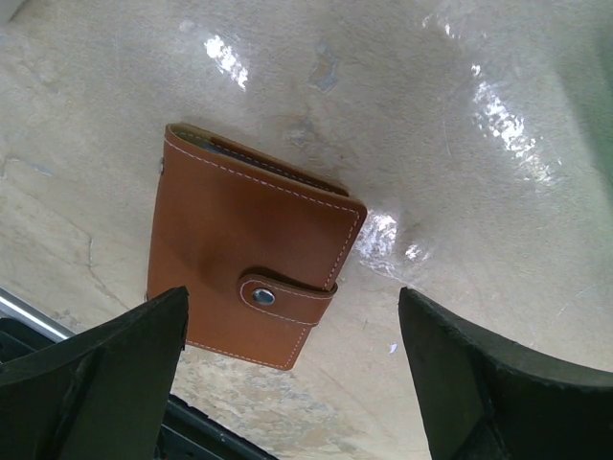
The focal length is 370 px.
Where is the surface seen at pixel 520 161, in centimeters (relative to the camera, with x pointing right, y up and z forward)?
(7.4, 2.5, 13.2)

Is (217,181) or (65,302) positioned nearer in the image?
(217,181)

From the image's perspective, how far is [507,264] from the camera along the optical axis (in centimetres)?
15.5

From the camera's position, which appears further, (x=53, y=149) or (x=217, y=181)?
(x=53, y=149)

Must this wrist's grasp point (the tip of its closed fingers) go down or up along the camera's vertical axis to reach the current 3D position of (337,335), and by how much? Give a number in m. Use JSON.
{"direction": "down", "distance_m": 0.028}

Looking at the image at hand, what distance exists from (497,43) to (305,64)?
0.060m

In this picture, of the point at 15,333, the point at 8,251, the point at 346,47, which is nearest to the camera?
the point at 346,47

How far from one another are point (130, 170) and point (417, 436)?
22.3 centimetres

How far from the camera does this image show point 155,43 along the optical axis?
127mm

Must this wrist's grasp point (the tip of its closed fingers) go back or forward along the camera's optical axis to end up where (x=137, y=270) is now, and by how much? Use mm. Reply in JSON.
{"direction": "forward", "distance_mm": 39}

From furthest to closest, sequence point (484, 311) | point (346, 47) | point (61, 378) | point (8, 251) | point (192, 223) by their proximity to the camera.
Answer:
point (8, 251) > point (484, 311) > point (192, 223) > point (346, 47) > point (61, 378)

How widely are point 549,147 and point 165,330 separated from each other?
0.144 m

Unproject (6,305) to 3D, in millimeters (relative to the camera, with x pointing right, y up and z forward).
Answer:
(-178, -42, 214)

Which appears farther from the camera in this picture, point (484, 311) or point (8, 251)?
point (8, 251)

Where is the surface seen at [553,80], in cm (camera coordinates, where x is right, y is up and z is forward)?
(7.6, 4.8, 11.6)

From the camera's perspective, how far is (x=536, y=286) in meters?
0.159

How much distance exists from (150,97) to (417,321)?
12.4 cm

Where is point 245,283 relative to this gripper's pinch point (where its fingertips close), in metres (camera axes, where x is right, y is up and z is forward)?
(-0.019, 0.004, 0.006)

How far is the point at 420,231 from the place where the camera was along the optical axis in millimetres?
152

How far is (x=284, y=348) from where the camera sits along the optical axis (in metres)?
0.180

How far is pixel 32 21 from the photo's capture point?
12.9 centimetres

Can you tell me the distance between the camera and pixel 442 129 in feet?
0.425

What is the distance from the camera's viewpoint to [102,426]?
0.281 ft

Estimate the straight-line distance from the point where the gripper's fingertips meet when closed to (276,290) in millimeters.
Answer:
8

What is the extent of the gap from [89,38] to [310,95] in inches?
3.14

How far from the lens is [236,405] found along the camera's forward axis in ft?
0.790

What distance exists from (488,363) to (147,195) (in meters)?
0.144
